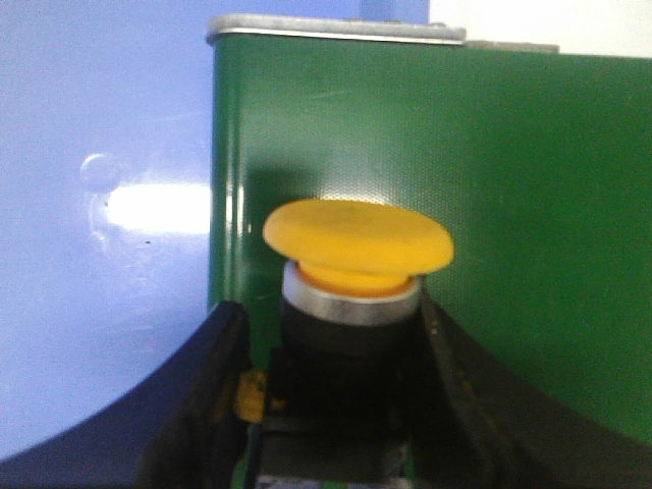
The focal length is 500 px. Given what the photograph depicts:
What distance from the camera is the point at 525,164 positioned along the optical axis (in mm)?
158

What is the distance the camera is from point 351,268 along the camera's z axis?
0.332ft

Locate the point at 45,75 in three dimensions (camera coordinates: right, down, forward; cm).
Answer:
(-11.5, -6.0, 20.7)

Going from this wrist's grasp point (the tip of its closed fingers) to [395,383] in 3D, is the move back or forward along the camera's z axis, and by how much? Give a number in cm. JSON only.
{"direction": "back", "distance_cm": 3.8}

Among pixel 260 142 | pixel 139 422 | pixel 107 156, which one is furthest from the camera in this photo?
pixel 107 156

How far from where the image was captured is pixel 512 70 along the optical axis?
15.6 centimetres

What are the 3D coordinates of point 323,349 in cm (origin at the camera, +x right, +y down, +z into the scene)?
(-0.1, 2.5, 9.9)

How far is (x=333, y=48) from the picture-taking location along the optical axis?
15.0 centimetres

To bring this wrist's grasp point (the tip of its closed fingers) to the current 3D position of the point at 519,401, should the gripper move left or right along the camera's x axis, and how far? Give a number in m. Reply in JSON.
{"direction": "right", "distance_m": 0.029}

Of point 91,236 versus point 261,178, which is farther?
point 91,236

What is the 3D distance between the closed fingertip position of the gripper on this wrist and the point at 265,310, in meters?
0.041

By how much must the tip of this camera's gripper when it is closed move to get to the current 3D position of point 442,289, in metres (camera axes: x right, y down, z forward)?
(0.037, -0.013, 0.041)

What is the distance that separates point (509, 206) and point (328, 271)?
0.079 metres

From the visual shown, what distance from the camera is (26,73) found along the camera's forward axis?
8.11 inches

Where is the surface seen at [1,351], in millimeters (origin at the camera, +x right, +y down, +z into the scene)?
(-135, 53, 210)

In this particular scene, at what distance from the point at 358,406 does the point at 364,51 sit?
0.112 metres

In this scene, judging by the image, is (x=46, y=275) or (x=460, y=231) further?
(x=46, y=275)

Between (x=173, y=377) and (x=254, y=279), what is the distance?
6.7 cm

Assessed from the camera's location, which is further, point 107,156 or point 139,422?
point 107,156

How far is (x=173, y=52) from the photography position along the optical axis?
0.689 ft

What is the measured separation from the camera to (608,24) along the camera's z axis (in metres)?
0.224

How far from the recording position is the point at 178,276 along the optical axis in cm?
21.4

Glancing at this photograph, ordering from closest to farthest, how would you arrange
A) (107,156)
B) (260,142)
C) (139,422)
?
(139,422) < (260,142) < (107,156)

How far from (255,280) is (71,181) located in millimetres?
107

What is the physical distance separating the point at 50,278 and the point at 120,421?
162 millimetres

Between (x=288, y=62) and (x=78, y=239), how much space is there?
12.3 centimetres

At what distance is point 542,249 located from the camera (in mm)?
159
